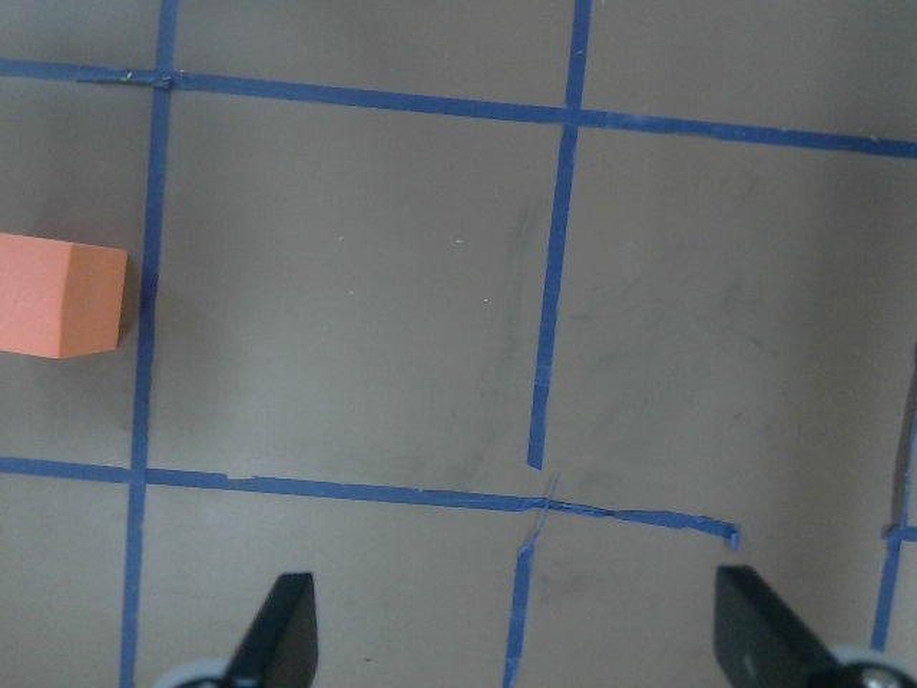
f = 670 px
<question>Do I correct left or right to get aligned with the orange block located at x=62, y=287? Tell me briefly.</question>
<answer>My answer: left.</answer>
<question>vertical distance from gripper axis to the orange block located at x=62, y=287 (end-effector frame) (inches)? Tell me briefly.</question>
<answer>2.7 in up in the tool frame.</answer>
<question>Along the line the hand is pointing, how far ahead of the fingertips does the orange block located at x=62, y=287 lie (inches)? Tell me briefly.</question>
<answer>Close to 7.4 in.</answer>
